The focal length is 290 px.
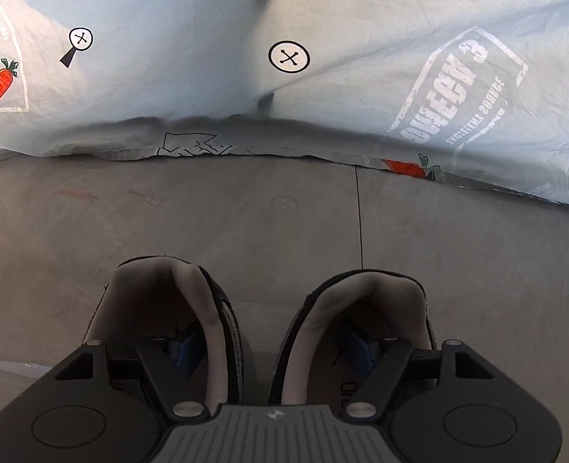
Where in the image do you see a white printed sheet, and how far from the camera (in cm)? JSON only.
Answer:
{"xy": [275, 68], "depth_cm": 20.7}

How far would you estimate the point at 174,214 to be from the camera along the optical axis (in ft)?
0.747

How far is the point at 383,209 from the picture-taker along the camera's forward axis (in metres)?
0.236

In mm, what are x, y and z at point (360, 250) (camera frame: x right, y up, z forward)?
(57, -14, 215)

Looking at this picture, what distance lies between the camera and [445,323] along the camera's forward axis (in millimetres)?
187

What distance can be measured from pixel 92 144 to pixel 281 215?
22.3cm

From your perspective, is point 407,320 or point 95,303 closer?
point 407,320

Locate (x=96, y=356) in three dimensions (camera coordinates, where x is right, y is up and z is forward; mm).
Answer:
(-55, -36, 68)

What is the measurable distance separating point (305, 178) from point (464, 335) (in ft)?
0.598

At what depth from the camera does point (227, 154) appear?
0.864 feet

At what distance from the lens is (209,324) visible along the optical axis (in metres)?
0.099

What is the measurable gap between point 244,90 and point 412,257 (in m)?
0.195

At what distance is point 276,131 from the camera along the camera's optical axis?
0.862ft

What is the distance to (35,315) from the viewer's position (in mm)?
174

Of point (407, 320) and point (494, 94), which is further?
point (494, 94)

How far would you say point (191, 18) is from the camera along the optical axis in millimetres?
170

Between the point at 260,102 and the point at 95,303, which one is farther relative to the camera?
the point at 260,102

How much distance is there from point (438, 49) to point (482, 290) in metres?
0.196
